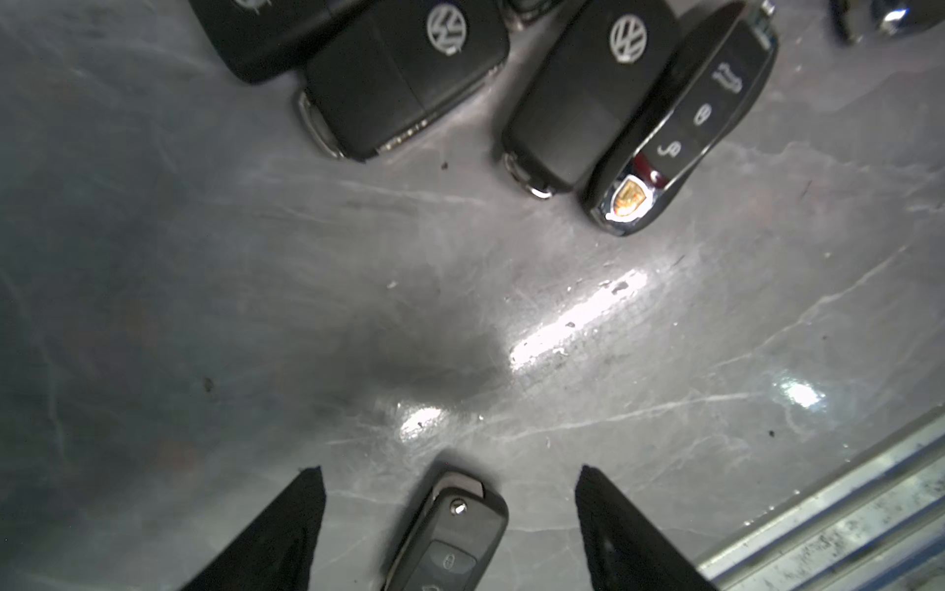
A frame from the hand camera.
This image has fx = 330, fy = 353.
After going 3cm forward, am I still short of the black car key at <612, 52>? Yes
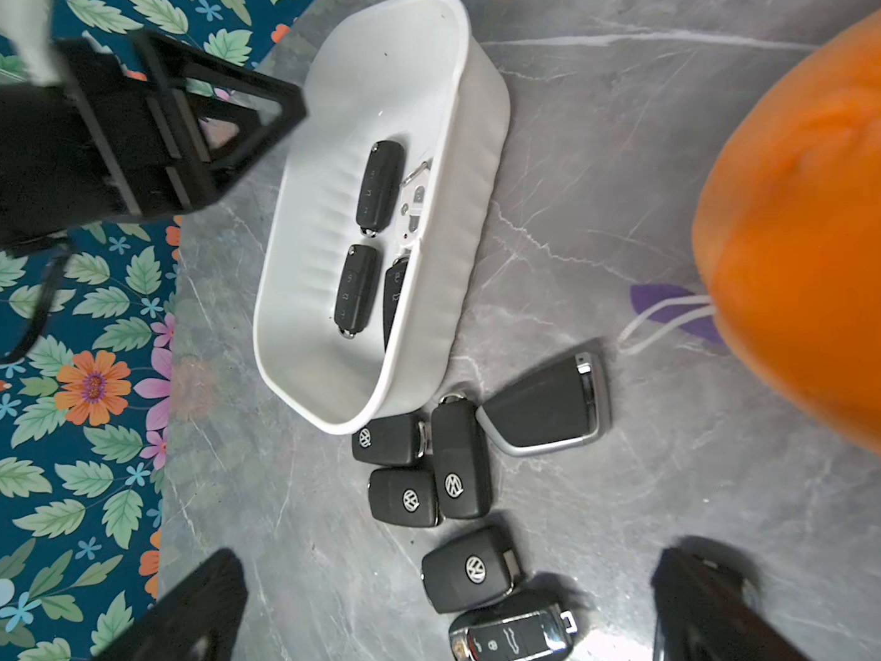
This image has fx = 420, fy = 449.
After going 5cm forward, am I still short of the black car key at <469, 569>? Yes
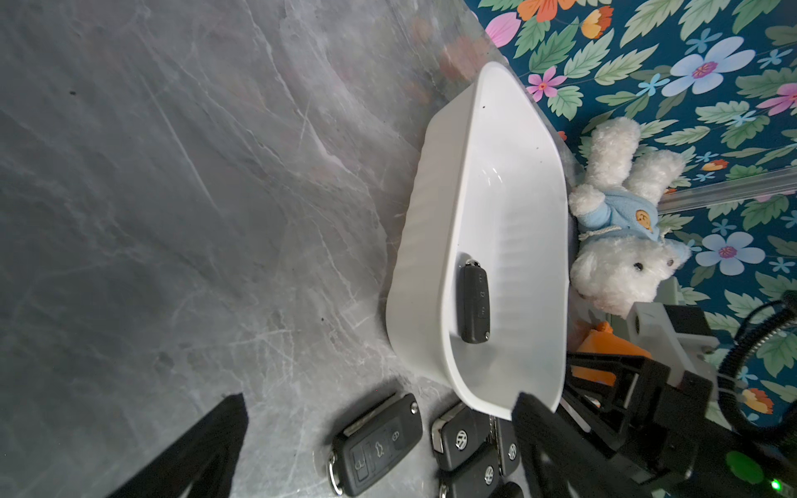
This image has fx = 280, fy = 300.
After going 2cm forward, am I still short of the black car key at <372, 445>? Yes
